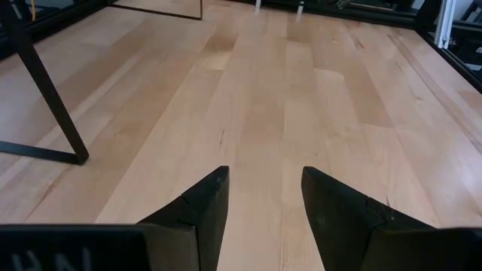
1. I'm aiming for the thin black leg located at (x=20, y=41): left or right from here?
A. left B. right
A
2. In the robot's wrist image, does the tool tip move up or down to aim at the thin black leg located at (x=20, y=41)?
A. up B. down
A
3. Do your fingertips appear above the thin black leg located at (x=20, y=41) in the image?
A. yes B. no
B
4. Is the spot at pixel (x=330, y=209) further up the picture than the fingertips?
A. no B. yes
A
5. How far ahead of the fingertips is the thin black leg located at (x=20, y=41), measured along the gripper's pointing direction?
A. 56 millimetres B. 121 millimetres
A
